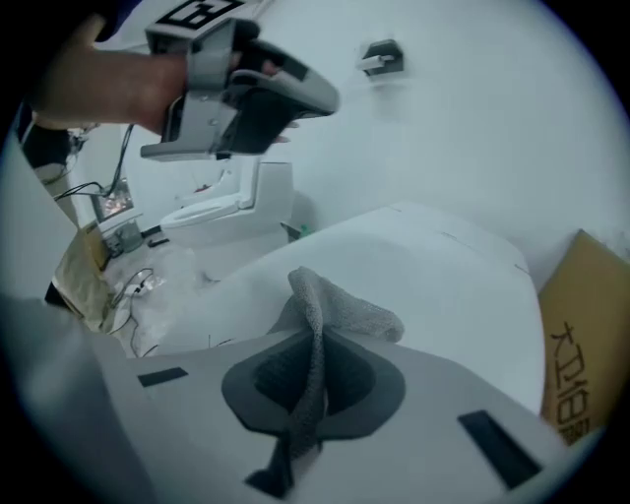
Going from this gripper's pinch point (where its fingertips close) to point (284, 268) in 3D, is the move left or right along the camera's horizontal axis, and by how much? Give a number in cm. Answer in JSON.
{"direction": "left", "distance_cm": 3.6}

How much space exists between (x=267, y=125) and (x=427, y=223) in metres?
0.377

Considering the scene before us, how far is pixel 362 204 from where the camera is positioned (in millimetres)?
723

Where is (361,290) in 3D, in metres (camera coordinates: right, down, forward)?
(0.052, 0.045, 0.166)

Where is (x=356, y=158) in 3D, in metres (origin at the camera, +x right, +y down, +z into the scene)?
(0.195, -0.455, 0.647)

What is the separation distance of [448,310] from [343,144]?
0.823 meters

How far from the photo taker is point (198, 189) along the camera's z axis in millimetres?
1744

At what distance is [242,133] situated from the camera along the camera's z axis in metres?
0.120

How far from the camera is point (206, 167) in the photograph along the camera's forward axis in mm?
1684

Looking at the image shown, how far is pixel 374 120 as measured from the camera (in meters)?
0.497

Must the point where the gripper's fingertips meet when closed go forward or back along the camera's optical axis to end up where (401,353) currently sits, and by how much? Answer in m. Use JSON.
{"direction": "back", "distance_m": 0.045}

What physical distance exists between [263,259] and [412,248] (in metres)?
0.244

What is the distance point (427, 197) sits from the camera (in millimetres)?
478

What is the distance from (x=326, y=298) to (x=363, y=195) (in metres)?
0.704

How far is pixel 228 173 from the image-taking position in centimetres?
136.0

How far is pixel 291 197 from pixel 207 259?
2.068 feet

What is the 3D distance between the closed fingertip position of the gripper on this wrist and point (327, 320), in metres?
0.015

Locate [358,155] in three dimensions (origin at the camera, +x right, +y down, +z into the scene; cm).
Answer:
(20.1, -46.6, 62.9)

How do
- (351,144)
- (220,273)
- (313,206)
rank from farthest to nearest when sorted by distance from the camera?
(313,206), (220,273), (351,144)

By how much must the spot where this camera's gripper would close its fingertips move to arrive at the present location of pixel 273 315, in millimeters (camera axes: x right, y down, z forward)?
(-37, 11, 34)

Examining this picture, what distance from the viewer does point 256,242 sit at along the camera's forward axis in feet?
2.915

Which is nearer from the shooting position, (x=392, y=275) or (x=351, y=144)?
(x=392, y=275)

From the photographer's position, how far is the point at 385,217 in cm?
33.5

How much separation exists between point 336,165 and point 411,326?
32.93 inches

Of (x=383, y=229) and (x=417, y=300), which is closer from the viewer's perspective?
(x=417, y=300)

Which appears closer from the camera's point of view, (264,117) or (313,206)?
(264,117)

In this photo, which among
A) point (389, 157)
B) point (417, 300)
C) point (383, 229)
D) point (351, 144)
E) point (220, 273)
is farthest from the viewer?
point (220, 273)
